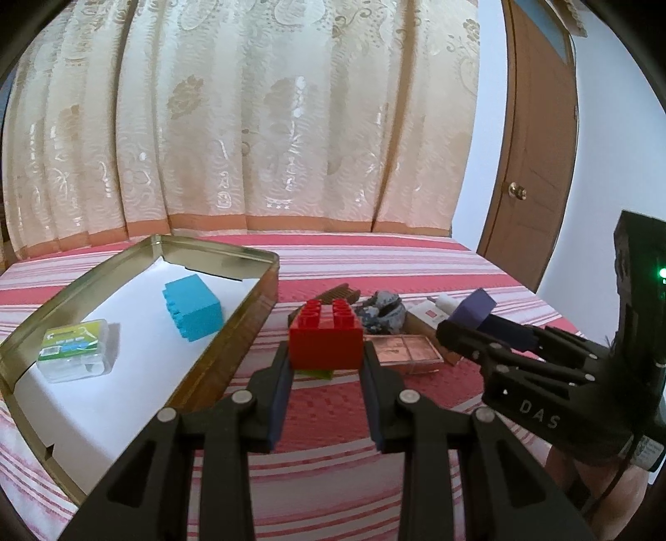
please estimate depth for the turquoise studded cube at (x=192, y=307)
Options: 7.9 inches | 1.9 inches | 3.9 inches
7.9 inches
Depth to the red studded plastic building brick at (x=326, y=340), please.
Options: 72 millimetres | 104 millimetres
104 millimetres
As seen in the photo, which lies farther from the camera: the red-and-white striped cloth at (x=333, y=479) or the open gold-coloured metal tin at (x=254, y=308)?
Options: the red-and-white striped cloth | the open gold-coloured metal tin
the open gold-coloured metal tin
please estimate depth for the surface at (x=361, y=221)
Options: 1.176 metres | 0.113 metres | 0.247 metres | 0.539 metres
0.539 metres
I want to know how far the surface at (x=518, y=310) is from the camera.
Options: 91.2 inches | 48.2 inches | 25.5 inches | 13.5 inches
13.5 inches
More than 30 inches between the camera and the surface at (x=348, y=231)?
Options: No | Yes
No
